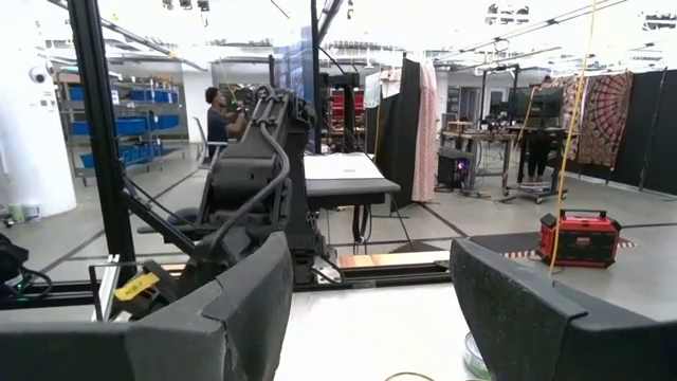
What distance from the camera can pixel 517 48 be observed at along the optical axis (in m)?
4.529

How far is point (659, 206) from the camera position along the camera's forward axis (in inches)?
153.14

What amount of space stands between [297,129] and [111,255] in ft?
1.485

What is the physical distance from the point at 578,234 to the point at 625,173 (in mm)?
2788

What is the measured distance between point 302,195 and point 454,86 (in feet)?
15.300

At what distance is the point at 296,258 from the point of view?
738 millimetres

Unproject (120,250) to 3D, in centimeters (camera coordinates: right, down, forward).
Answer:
(-43.4, 11.5, 66.4)

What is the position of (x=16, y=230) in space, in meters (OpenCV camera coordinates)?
(-3.043, 0.360, 3.173)

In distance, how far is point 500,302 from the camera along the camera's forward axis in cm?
7.9

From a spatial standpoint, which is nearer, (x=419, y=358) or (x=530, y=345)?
(x=530, y=345)

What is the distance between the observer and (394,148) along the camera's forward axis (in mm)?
3432

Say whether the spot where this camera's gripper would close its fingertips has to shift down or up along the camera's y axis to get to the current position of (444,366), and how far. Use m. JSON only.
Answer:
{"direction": "down", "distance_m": 0.257}

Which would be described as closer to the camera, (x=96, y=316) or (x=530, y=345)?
(x=530, y=345)

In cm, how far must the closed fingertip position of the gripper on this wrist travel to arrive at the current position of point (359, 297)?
64.7

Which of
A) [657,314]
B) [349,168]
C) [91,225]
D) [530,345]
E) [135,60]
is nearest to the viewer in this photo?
[530,345]

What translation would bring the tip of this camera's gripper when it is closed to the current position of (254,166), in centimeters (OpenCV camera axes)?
(-10.2, -4.4, 24.7)

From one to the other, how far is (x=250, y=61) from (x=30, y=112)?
2.363 metres

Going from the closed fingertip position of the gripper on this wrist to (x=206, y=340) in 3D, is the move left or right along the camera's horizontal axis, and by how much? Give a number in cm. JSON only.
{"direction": "left", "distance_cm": 3.3}

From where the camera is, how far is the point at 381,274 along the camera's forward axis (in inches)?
31.18

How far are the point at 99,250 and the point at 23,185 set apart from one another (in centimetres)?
130.5

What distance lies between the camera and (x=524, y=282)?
2.87 inches

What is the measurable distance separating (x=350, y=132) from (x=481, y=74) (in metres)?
4.000

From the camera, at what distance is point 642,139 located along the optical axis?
4.162 meters

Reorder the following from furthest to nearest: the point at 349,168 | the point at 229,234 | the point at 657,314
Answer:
the point at 657,314 → the point at 349,168 → the point at 229,234

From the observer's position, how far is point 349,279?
761 mm

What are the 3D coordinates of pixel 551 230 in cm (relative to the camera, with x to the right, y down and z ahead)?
(156.4, 28.9, 255.1)
